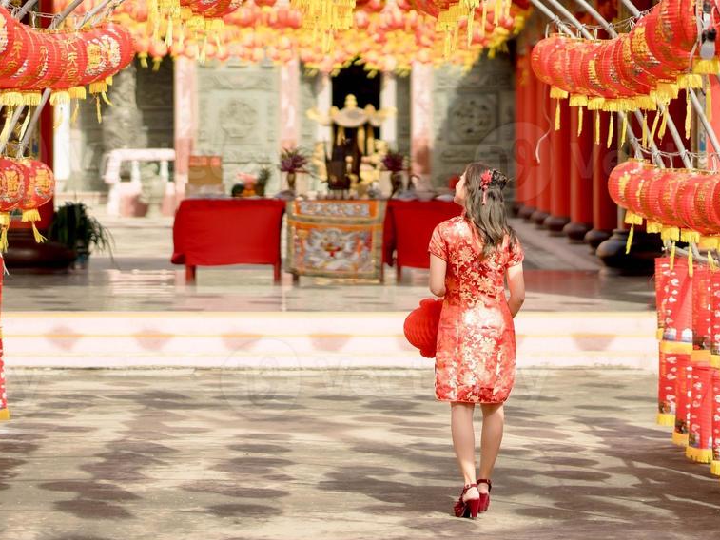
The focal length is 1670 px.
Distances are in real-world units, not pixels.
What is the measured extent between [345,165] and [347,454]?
8744 millimetres

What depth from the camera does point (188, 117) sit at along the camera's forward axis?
2955 cm

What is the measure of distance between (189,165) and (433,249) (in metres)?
20.3

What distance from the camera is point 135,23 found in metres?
19.4

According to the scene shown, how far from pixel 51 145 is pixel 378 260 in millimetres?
4526

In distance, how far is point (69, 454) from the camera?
26.2ft

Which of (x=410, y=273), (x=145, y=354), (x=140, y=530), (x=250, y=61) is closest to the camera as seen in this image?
(x=140, y=530)

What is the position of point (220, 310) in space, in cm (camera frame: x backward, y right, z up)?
(-1274, -107, -31)

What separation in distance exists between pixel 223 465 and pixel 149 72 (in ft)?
78.1

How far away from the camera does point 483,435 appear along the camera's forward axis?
6.58 meters

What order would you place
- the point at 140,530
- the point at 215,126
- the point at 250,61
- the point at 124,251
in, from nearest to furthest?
the point at 140,530 < the point at 124,251 < the point at 250,61 < the point at 215,126

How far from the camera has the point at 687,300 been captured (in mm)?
7970

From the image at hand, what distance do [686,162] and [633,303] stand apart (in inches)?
216

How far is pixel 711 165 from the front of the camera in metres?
7.94

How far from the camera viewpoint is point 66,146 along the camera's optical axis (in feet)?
100

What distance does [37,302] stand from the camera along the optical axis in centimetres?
1331

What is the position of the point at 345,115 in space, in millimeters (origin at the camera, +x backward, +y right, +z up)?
(-21213, -182, 1968)

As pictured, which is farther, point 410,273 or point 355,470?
point 410,273

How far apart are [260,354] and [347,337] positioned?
0.63 meters

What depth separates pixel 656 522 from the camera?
21.4 feet

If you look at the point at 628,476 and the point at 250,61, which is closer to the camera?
the point at 628,476

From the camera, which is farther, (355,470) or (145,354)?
(145,354)

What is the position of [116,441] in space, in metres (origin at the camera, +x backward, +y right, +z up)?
(-8.42, -1.22, -0.86)
